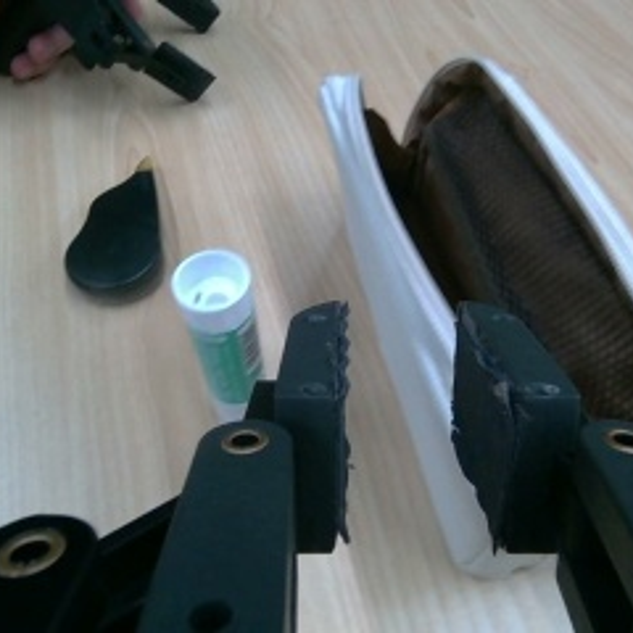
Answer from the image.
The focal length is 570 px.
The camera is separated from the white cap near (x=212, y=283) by 19 centimetres.
